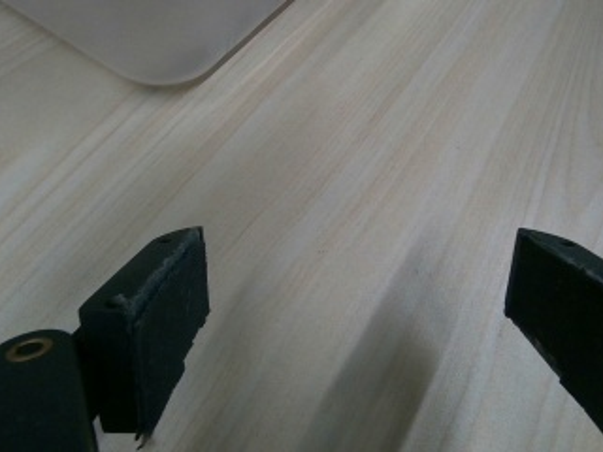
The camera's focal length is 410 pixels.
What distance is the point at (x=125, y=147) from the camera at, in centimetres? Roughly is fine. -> 14 cm
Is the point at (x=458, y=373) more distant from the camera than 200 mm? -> no
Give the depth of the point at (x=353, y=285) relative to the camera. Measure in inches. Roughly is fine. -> 5 in
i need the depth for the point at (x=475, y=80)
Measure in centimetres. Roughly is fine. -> 17 cm
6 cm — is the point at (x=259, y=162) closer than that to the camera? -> no
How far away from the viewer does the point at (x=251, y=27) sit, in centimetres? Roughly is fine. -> 16 cm
